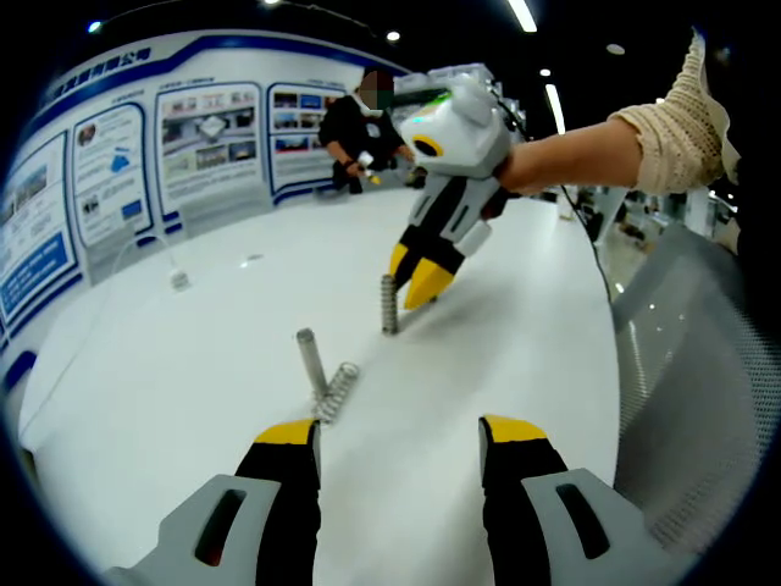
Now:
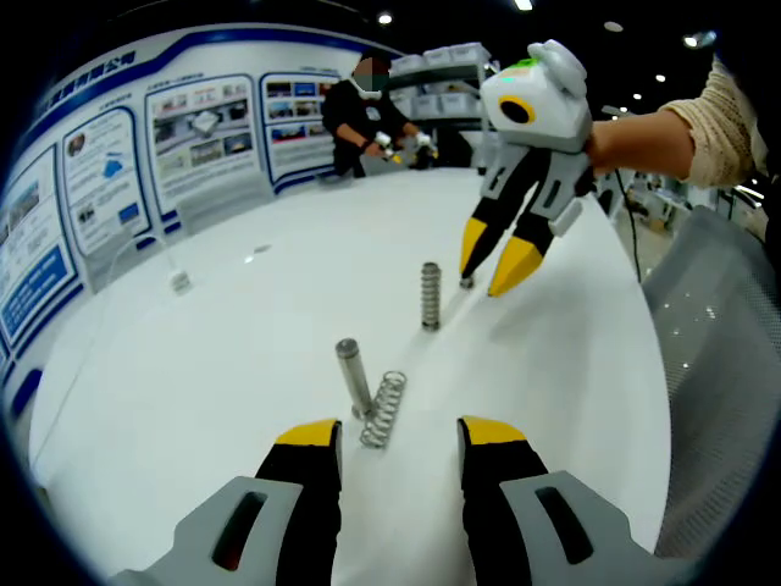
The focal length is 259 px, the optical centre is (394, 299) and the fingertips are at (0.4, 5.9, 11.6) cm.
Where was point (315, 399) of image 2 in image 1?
[289, 394]
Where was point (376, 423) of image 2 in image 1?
[329, 403]
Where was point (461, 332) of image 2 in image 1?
[417, 337]
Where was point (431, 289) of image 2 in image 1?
[389, 298]
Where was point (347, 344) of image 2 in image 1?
[304, 332]
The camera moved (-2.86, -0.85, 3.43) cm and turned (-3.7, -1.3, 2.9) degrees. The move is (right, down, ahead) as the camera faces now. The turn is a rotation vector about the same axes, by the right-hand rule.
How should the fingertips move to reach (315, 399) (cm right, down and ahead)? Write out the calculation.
Match in image 1: (289, 394)
Lens distortion: too large to triangulate
Depth ~ 16.1 cm
Right of the camera ~ -5.4 cm
Down from the camera ~ 6.8 cm
Offset = (right, down, depth) - fingertips = (-5.4, 6.8, 16.1) - (0.4, 5.9, 11.6) = (-5.8, 0.9, 4.5) cm
Would the fingertips close on that exact spot? no
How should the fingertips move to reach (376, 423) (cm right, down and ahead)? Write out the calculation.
Match in image 1: (329, 403)
Lens distortion: small
Without the rotation = (329, 403) rotated by (3.7, 1.3, -2.9) degrees = (341, 386)
Disparity in y = 386 - 423 = -37 px
Pixels from centre = 386 - 299 = 87 px
Depth = (focal length * move down - pixels from centre * move ahead) / disparity = (259 * (-0.85) - 87 * 3.43) / (-37) = (-220.15 - 298.41) / (-37) = -518.56 / (-37) = 14.0 cm
Right of the camera ~ -1.1 cm
Down from the camera ~ 7.3 cm
Offset = (right, down, depth) - fingertips = (-1.1, 7.3, 14.0) - (0.4, 5.9, 11.6) = (-1.5, 1.4, 2.4) cm
Would the fingertips close on that exact spot? no
